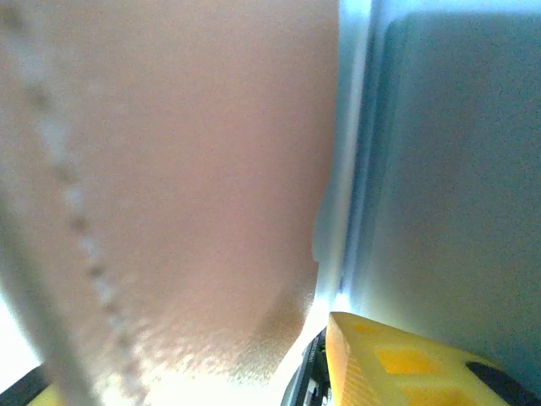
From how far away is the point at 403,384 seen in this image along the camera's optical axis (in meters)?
0.058

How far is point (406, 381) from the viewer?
5.9 centimetres

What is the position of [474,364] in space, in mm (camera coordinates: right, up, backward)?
(40, -30, -63)

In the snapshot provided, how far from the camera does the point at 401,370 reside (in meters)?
0.071

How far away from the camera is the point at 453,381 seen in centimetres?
5.8

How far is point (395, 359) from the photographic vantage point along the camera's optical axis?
71 mm

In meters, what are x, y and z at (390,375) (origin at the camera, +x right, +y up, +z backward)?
(0.023, -0.031, -0.060)

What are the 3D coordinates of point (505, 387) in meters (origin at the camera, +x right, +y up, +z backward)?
(0.041, -0.031, -0.056)

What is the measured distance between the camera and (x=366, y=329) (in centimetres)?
7.8

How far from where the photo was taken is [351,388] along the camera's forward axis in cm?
6.9

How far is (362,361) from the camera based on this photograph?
65 millimetres

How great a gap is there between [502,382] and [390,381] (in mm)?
19

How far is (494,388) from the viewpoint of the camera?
2.21 inches
